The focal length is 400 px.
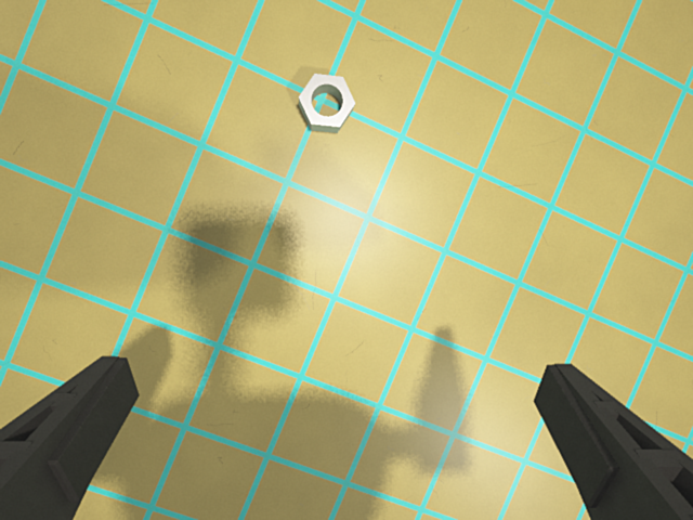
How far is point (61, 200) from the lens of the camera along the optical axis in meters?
0.158

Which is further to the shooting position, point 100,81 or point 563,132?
point 563,132

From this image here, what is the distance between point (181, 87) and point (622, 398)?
239 millimetres

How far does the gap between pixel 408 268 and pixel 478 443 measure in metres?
0.087

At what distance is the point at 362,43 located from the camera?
166mm

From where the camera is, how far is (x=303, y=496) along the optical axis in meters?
0.175

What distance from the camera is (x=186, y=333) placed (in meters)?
0.166

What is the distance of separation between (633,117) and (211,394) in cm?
22.3

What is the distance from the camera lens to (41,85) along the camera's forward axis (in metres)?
0.155

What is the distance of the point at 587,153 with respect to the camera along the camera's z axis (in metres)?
0.179

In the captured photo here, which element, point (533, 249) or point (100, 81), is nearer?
point (100, 81)

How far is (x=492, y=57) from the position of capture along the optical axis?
0.563 ft

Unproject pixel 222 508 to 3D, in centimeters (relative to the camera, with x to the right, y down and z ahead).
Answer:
(-5.3, 10.7, 17.1)

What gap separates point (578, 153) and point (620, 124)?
0.024m

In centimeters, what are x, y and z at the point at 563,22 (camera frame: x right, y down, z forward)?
(9.5, -10.4, 17.4)

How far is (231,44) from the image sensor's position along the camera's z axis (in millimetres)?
161

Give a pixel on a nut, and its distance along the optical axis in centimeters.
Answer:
(329, 88), 16.0 centimeters
